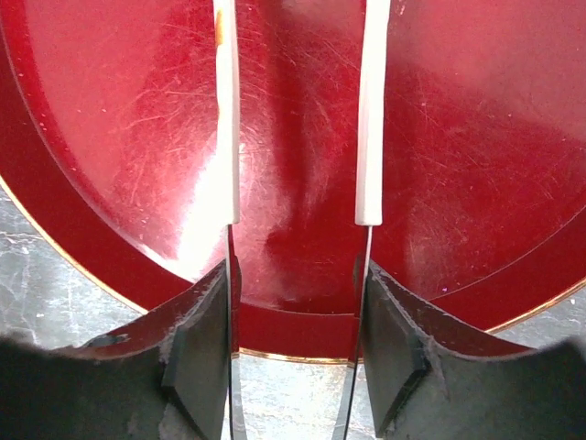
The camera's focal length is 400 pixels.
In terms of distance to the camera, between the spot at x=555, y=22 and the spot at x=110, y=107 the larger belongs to the spot at x=110, y=107.
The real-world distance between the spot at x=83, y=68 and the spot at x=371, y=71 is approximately 5 inches.
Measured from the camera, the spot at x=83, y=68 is 7 inches away.
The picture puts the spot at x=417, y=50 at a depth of 6 inches.
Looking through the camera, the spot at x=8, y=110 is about 7 inches away.
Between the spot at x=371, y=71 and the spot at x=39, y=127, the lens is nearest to the spot at x=371, y=71.
